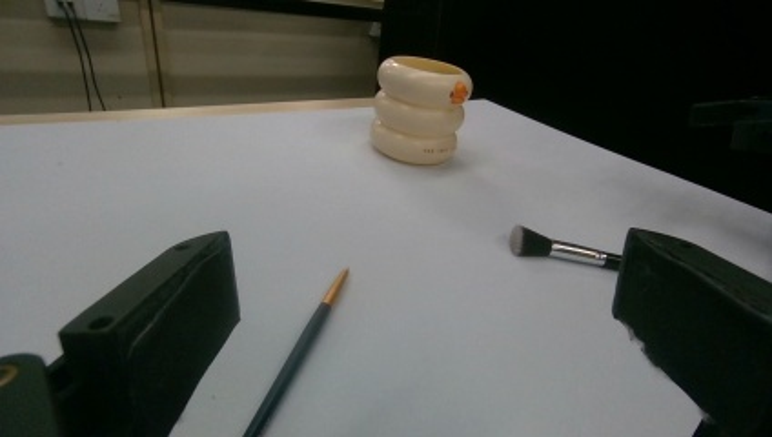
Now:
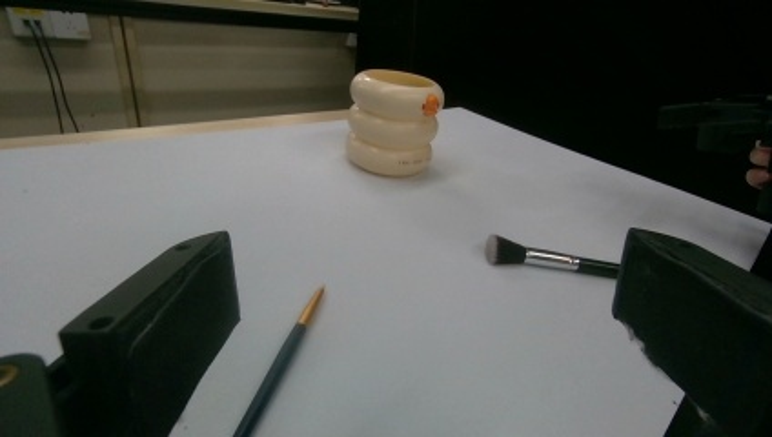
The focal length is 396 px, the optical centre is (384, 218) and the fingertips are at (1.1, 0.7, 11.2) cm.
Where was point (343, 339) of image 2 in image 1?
[366, 322]
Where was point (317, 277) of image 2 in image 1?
[340, 261]
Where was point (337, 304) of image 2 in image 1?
[360, 288]
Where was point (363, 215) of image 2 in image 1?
[387, 202]
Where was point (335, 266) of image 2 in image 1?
[358, 252]
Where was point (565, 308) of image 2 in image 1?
[590, 303]
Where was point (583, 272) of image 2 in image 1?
[609, 267]
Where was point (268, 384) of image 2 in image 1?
[290, 366]
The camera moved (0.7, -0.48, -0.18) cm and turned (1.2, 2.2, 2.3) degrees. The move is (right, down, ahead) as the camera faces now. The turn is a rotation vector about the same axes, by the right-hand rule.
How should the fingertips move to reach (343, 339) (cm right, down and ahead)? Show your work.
In image 1: (366, 322)
Lens distortion: small
Corrected for the turn = (366, 322) rotated by (-1.2, -2.2, -2.3) degrees = (355, 332)
Shift in x = 355 - 343 = 12 px
Pixels from centre = 355 - 384 = -29 px
Depth = (focal length * move right - pixels from centre * move ahead) / shift = (396 * 0.7 - (-29) * (-0.18)) / 12 = (277.2 - 5.22) / 12 = 271.98 / 12 = 22.7 cm
Right of the camera = (x - centre x) * depth / focal length = (343 - 384) * 22.7 / 396 = -2.4 cm
Down from the camera = (y - centre y) * depth / focal length = (339 - 218) * 22.7 / 396 = 6.9 cm
From the fingertips = (right, down, depth) - fingertips = (-2.4, 6.9, 22.7) - (1.1, 0.7, 11.2) = (-3.5, 6.2, 11.5) cm
Between the fingers? no
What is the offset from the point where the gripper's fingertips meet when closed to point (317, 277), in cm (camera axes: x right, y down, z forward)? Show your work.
In image 1: (340, 261)
Lens distortion: small
Corrected for the turn = (340, 261) rotated by (-1.2, -2.2, -2.3) degrees = (326, 272)
Shift in x = 326 - 317 = 9 px, too small to triangulate
Depth: about 27.3 cm
Right of the camera = (x - centre x) * depth / focal length = (317 - 384) * 27.3 / 396 = -4.6 cm
Down from the camera = (y - centre y) * depth / focal length = (277 - 218) * 27.3 / 396 = 4.1 cm
From the fingertips = (right, down, depth) - fingertips = (-4.6, 4.1, 27.3) - (1.1, 0.7, 11.2) = (-5.7, 3.4, 16.1) cm
Between the fingers? no
